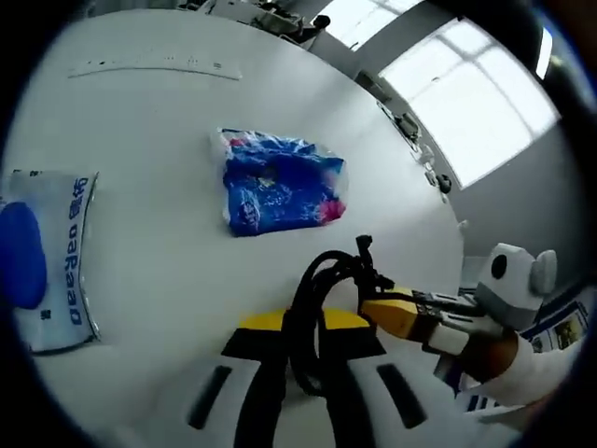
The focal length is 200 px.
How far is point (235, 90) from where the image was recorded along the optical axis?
215mm

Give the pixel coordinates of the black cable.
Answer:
(313, 308)

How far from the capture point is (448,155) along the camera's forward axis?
1588 millimetres

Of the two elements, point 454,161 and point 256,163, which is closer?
point 256,163

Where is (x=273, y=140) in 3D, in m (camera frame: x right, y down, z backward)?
(-0.033, -0.088, -0.200)

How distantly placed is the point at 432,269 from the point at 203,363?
18.04 inches

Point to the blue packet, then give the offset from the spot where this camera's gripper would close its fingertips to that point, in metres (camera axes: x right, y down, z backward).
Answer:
[280, 182], offset (-0.019, -0.086, -0.053)

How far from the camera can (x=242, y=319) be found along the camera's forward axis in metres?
0.115

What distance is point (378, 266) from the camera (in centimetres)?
23.4

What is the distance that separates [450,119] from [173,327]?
2.451 m

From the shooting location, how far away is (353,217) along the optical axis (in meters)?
0.243

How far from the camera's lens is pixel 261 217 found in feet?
0.494

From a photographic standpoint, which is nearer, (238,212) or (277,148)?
(238,212)

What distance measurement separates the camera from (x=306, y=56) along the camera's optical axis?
57.9cm

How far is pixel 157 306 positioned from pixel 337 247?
17.0 centimetres

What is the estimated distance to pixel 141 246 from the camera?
0.301 ft

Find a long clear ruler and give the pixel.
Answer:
(154, 66)

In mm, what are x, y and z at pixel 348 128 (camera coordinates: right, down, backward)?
(98, -205, -392)

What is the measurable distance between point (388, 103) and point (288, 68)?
214.7cm

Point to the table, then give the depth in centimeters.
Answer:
[177, 122], 14.2 centimeters

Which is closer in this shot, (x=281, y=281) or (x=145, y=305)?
(x=145, y=305)
